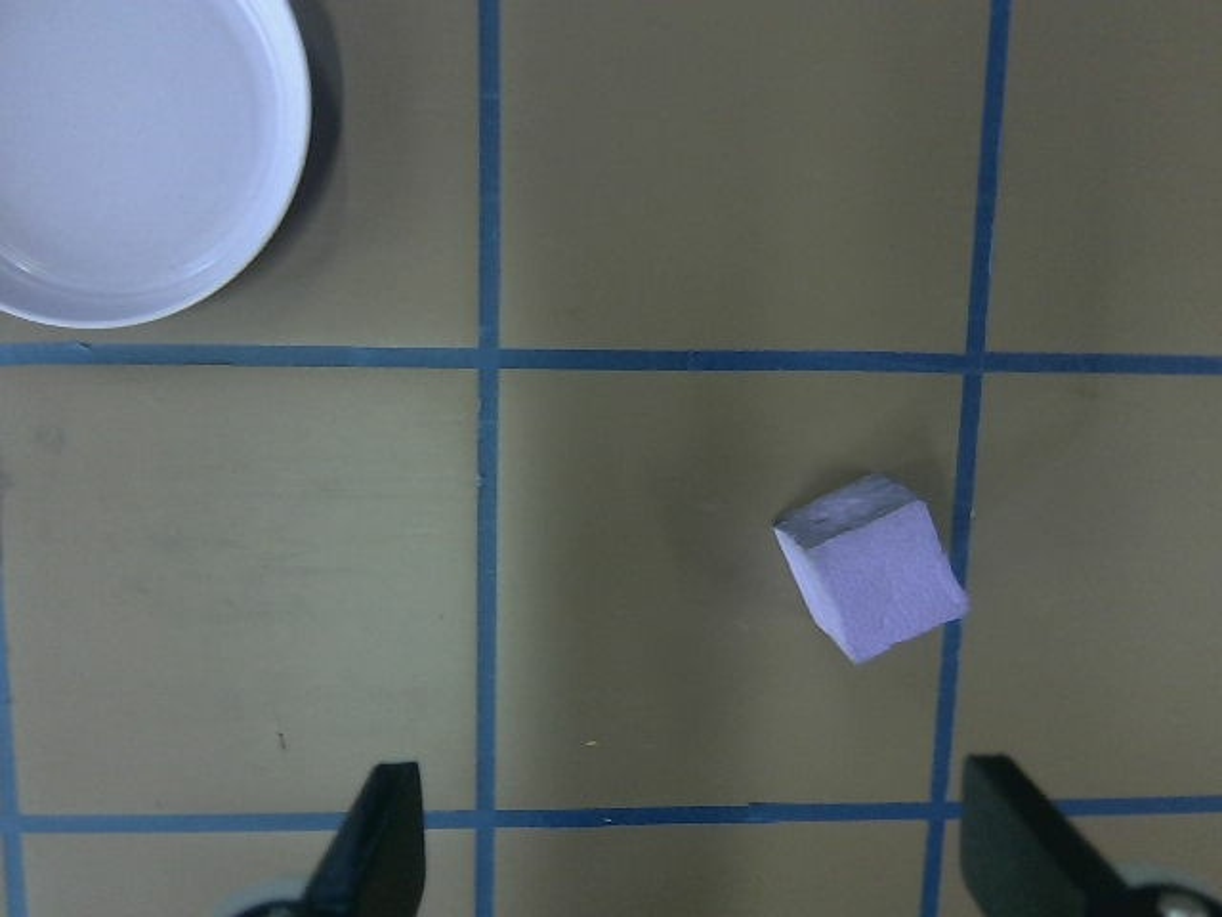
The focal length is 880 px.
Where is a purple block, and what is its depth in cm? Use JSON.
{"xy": [873, 568], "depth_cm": 38.4}
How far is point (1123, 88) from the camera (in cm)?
42.3
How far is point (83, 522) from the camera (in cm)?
42.5
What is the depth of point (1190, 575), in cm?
45.9
